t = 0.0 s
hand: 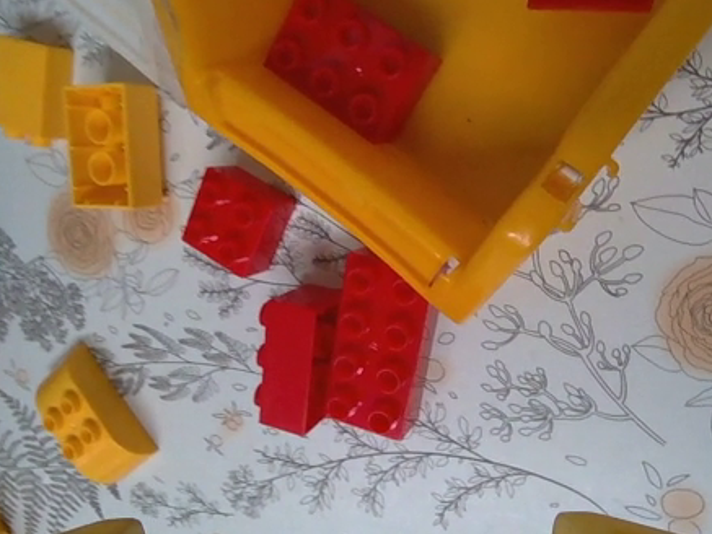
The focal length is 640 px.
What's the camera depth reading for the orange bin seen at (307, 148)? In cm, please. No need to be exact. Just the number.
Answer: 20
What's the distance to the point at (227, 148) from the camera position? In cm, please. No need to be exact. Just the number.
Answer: 25
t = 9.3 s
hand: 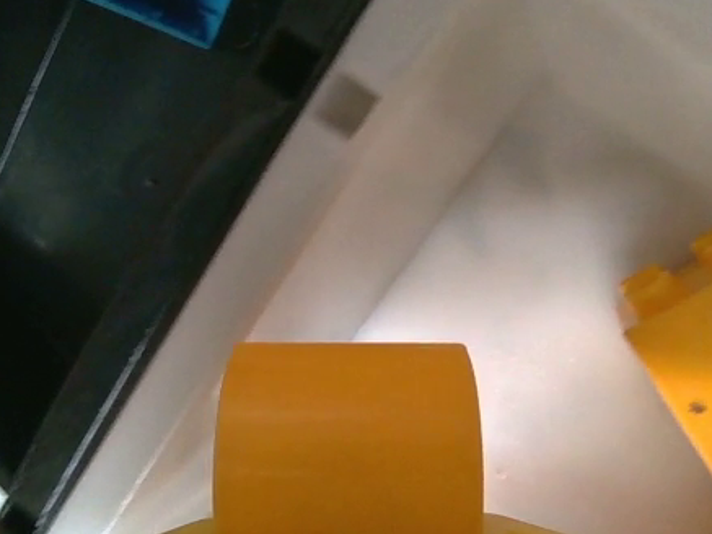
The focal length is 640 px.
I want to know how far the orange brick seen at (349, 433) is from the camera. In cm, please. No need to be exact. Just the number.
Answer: 7
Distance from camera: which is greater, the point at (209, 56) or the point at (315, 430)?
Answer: point at (209, 56)
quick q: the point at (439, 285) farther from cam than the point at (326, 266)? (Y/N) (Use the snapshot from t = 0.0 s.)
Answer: N
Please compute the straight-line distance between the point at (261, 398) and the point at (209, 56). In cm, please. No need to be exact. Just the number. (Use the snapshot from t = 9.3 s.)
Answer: 12
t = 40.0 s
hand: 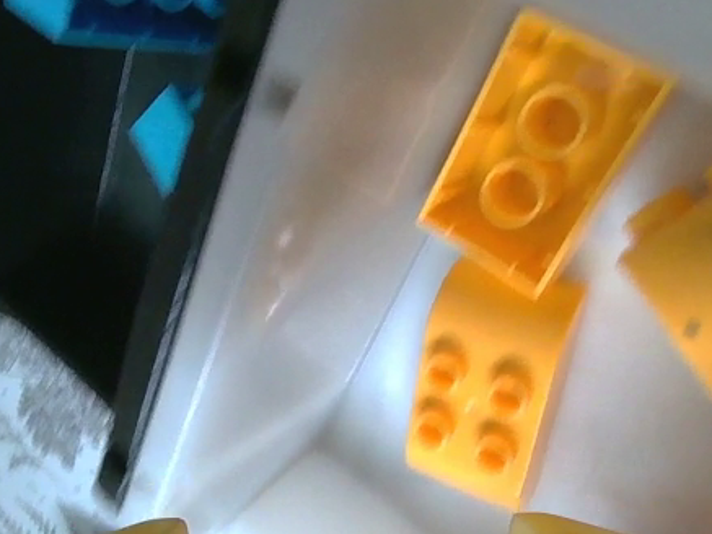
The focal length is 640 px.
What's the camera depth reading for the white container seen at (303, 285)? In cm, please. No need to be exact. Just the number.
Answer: 13
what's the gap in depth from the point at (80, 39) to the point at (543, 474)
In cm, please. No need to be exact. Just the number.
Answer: 3
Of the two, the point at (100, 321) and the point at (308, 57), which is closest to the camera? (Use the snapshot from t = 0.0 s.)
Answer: point at (308, 57)
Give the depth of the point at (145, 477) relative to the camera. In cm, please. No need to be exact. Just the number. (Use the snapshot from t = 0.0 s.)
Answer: 30
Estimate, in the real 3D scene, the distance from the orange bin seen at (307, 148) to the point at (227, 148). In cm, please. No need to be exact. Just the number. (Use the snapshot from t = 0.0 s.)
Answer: 7
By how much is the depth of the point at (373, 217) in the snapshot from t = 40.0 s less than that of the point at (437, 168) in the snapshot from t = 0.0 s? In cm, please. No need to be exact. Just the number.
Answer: 9
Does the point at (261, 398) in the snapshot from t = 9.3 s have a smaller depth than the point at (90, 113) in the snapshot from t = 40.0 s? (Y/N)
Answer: Y
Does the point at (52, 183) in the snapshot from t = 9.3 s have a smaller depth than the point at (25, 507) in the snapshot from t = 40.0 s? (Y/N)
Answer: Y
